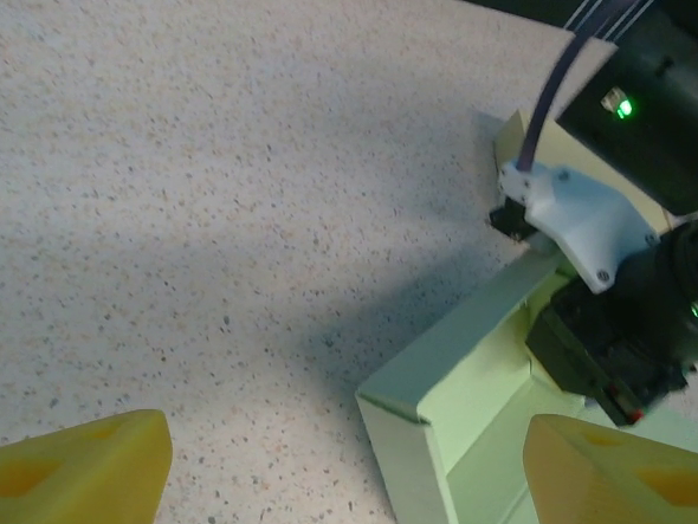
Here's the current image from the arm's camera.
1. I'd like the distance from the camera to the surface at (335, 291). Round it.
31cm
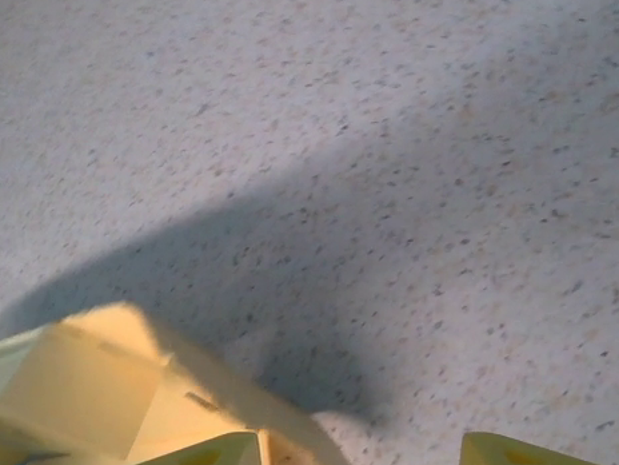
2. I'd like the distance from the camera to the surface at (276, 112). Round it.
28cm
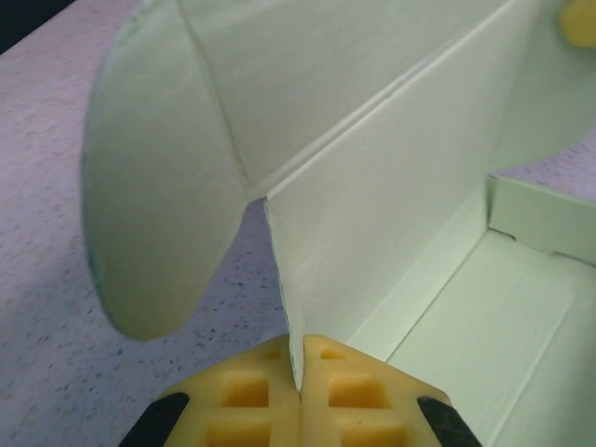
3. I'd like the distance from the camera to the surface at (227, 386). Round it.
7cm
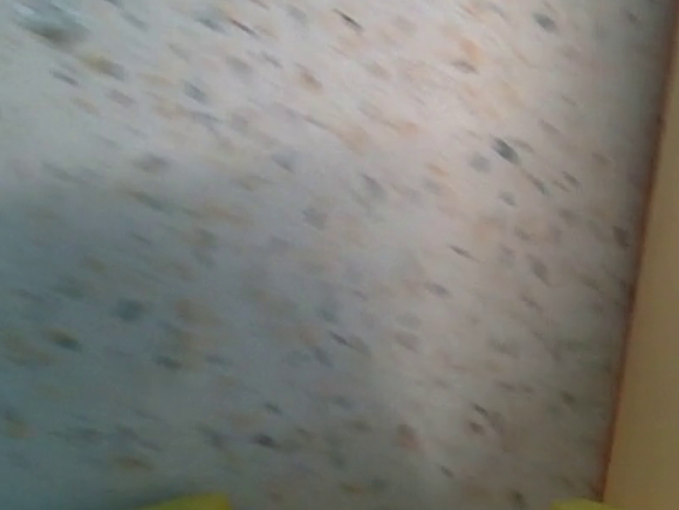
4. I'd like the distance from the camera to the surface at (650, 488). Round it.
11cm
